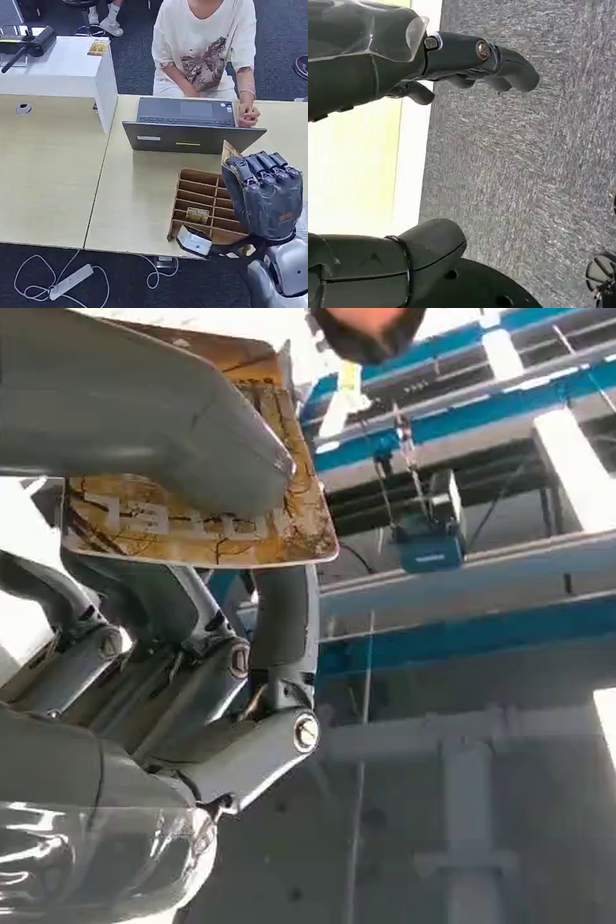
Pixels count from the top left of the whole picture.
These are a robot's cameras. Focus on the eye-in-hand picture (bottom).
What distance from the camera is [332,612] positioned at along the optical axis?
2.810 m

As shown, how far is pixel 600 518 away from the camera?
255.0 cm

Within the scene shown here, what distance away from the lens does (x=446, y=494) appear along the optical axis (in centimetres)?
227.2

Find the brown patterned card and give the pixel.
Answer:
(198,515)

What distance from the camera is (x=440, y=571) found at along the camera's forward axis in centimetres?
255.6

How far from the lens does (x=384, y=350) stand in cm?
83.9

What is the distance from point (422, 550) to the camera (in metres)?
2.388
